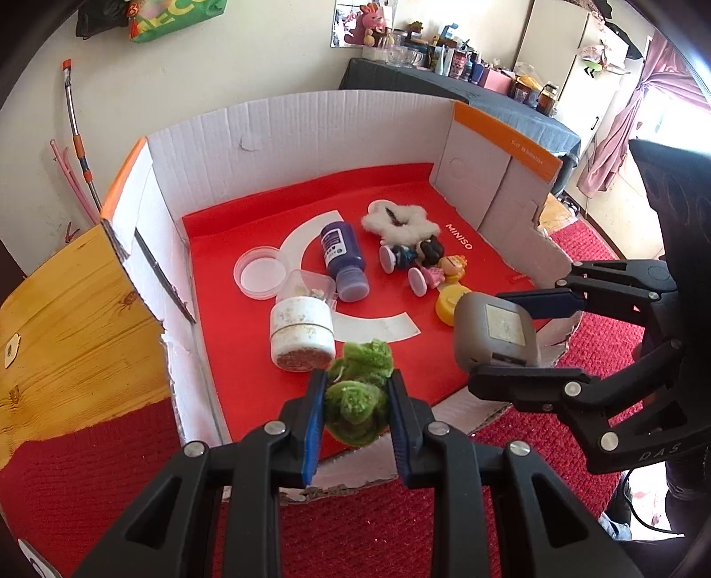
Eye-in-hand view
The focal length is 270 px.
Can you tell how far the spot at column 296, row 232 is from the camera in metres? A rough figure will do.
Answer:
0.22 metres
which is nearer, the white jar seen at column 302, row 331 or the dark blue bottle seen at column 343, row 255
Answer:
The white jar
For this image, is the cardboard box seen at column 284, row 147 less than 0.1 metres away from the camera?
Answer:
No
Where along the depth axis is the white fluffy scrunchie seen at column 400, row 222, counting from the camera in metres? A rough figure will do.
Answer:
0.23 metres
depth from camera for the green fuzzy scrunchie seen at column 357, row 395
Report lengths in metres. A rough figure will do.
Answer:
0.09 metres
